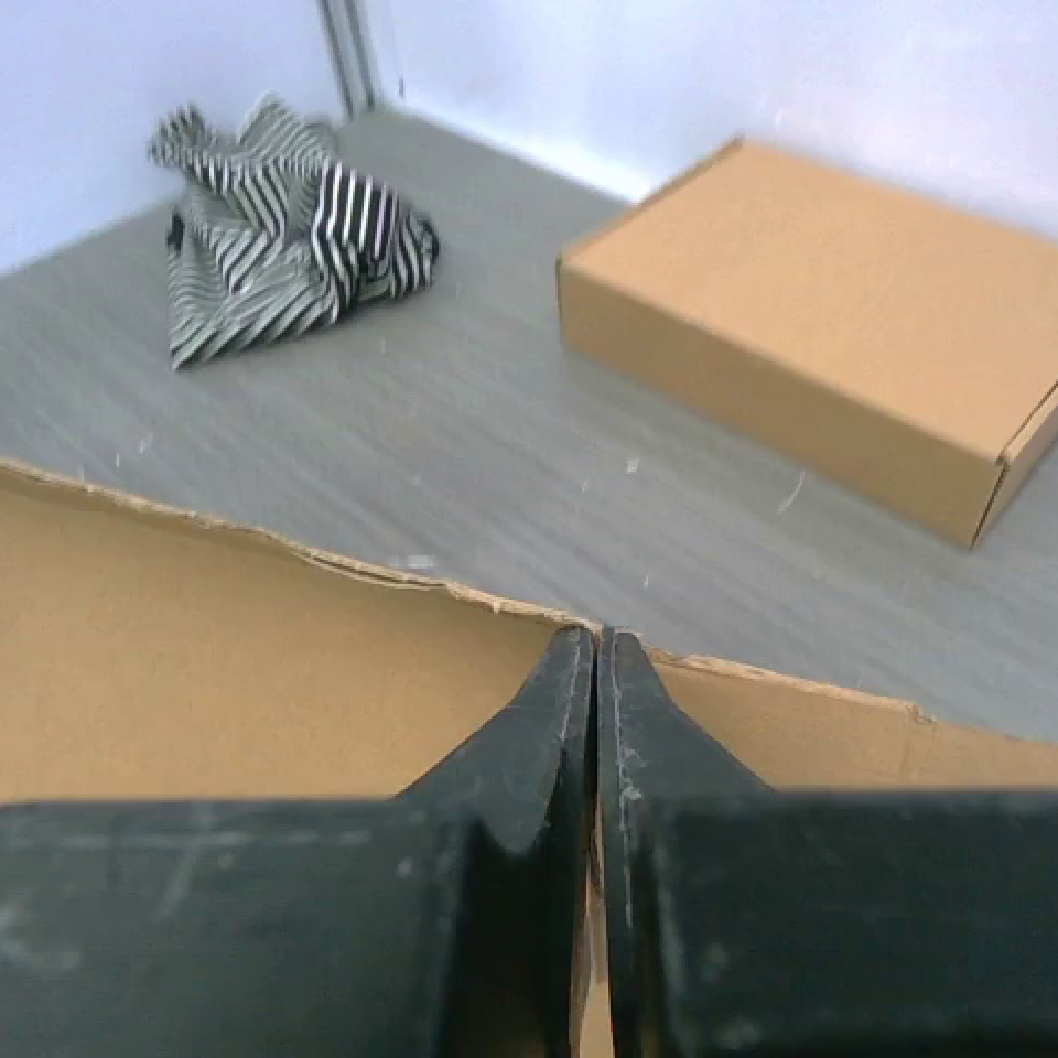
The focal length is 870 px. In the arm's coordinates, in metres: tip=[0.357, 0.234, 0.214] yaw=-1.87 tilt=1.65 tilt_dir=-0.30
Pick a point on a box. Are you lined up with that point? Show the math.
Box: pixel (907, 342)
Going straight down, the gripper lands at: (594, 1003)
Offset right in the picture ~ 0.152 m
Offset up in the picture ~ 0.271 m
Picture right, in the arm's axes = (cos(yaw), sin(yaw)) = (cos(-1.87), sin(-1.87)) = (-0.295, -0.956)
Picture up, in the arm's axes = (-sin(yaw), cos(yaw)) = (0.956, -0.295)
Move = offset right * picture right + offset up * picture up = 0.152 * (-0.295, -0.956) + 0.271 * (0.956, -0.295) = (0.214, -0.225) m
Goal = tip + move = (0.357, 0.234) + (0.214, -0.225) = (0.571, 0.009) m
Distance to move = sqrt(0.214**2 + (-0.225)**2) = 0.311 m
Lined up (within 0.02 m)? 0.311 >= 0.02, so no
